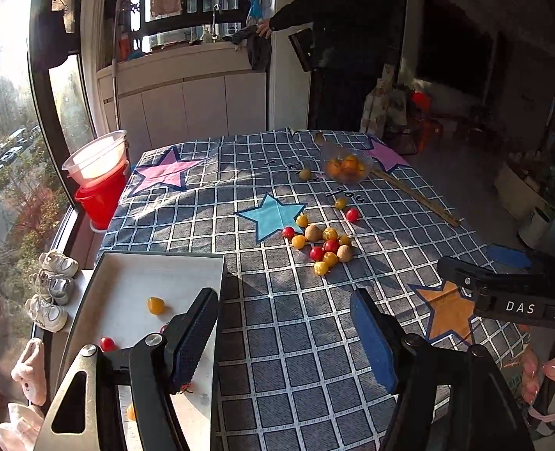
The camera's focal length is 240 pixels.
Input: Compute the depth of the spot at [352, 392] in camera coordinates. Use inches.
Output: roughly 8.4 in
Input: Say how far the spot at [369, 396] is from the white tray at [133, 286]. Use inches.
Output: roughly 13.8 in
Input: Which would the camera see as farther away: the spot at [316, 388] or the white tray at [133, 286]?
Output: the white tray at [133, 286]
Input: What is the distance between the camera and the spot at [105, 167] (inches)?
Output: roughly 34.9 in
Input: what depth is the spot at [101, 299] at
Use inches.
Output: roughly 10.9 in
